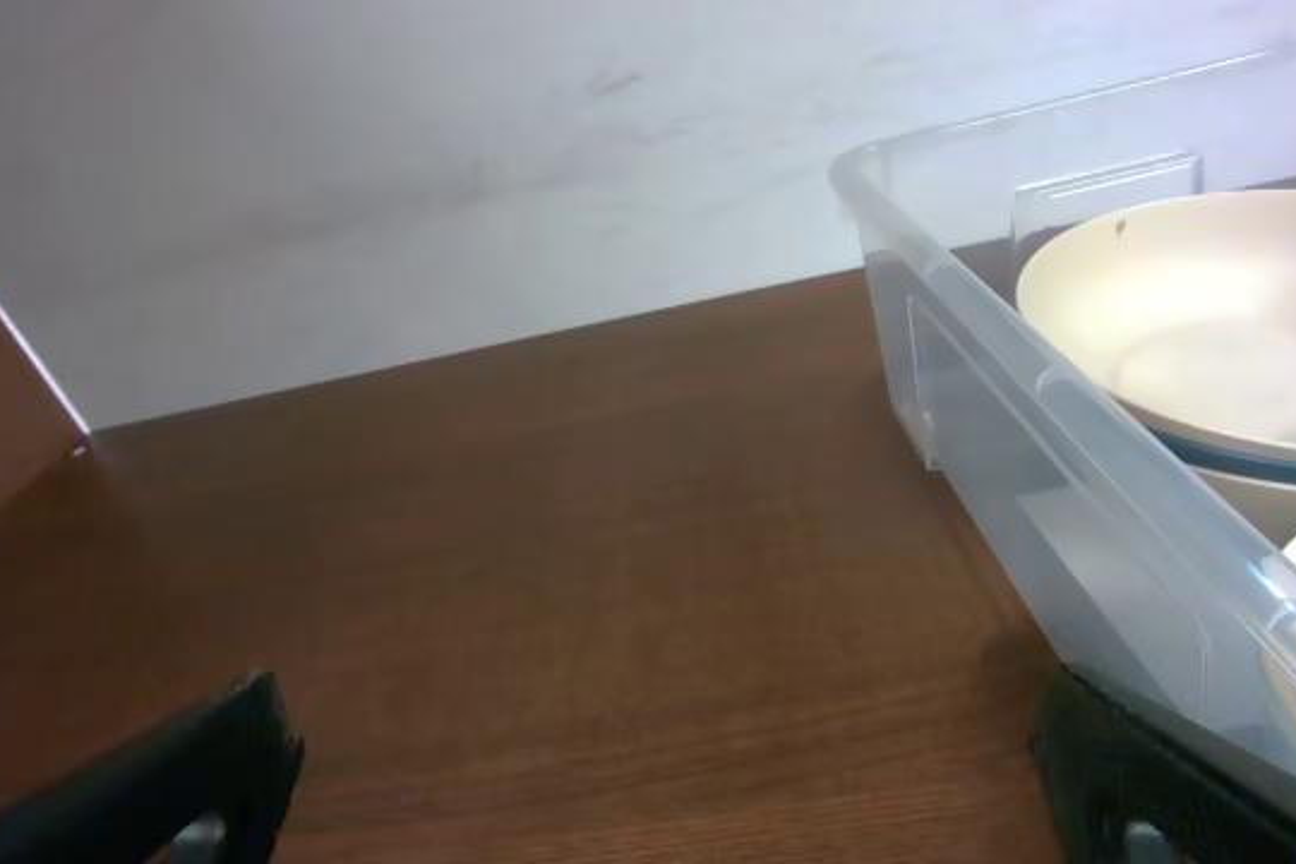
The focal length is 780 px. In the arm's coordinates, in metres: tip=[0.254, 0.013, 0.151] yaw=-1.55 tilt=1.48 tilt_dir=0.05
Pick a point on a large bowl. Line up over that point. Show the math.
Large bowl: pixel (1237, 303)
Spot straight below the gripper: below the image
Error right in the image ~ 0.251 m
Error up in the image ~ 0.287 m
Image right, in the arm's axes = (cos(yaw), sin(yaw)) = (cos(-1.55), sin(-1.55)) = (0.021, -1.000)
Image up, in the arm's axes = (-sin(yaw), cos(yaw)) = (1.000, 0.021)
Move = error right * image right + error up * image up = 0.251 * (0.021, -1.000) + 0.287 * (1.000, 0.021) = (0.292, -0.245) m
New position = tip + move = (0.254, 0.013) + (0.292, -0.245) = (0.546, -0.232) m
Length of the move = sqrt(0.292**2 + (-0.245)**2) = 0.381 m
Lined up already (within 0.02 m)? 0.381 >= 0.02, so no
